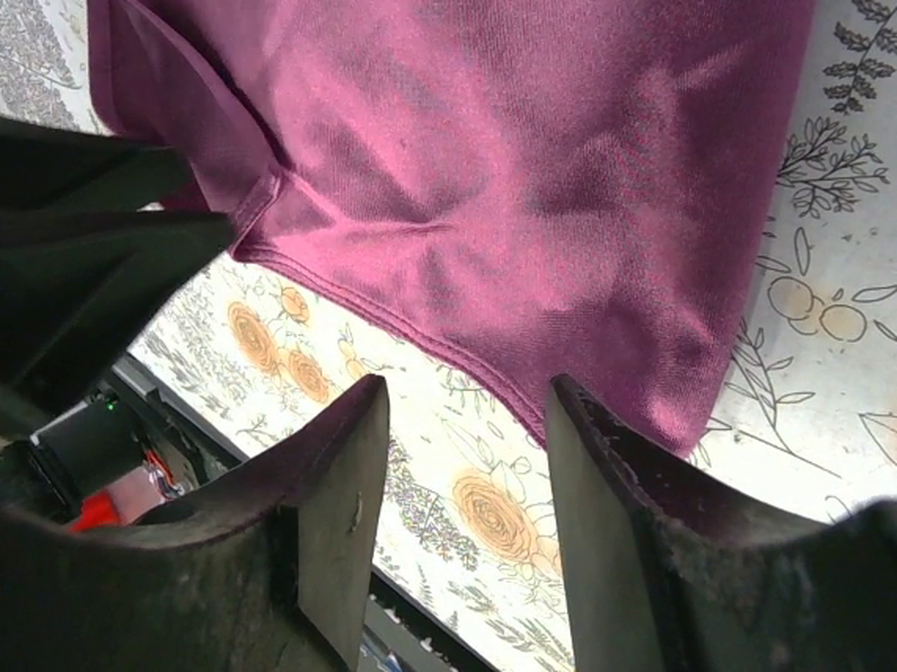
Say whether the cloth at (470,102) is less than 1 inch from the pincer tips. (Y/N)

N.

